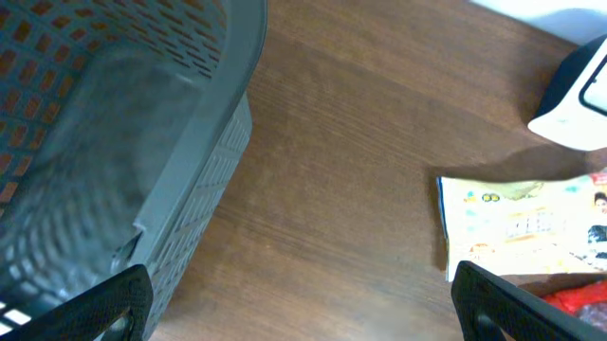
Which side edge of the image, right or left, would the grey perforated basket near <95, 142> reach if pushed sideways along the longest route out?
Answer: right
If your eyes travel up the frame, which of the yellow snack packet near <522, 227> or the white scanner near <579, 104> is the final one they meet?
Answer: the white scanner
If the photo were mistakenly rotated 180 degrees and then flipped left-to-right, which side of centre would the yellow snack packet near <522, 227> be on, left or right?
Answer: right
